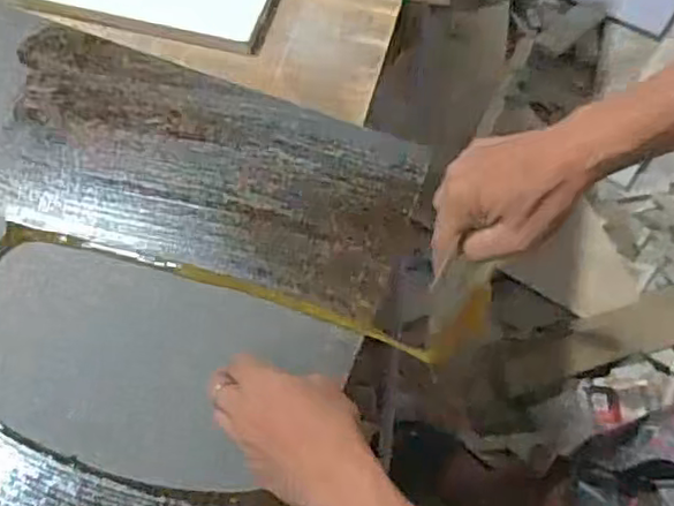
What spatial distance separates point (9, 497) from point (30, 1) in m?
0.536

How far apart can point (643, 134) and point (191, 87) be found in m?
0.371

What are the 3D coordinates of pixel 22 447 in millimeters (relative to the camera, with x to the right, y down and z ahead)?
(-240, 147, 537)

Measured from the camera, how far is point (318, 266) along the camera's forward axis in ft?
1.941

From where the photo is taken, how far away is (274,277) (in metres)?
0.596

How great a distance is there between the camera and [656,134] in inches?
18.31

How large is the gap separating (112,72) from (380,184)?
0.898 ft

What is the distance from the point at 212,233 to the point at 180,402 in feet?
0.469

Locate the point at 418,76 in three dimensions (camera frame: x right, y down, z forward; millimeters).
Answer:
(199, -439, 1747)

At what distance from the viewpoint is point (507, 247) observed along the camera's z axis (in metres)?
0.500

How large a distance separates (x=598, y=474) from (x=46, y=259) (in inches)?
20.97

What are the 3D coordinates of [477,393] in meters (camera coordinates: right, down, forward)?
(0.263, 0.264, 1.384)

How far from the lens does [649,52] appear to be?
71.10 inches

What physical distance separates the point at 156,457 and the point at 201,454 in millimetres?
34

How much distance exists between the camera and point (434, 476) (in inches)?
50.73

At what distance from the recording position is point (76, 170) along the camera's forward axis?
0.637 metres

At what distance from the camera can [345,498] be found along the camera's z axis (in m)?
0.418

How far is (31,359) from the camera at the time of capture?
0.574 metres
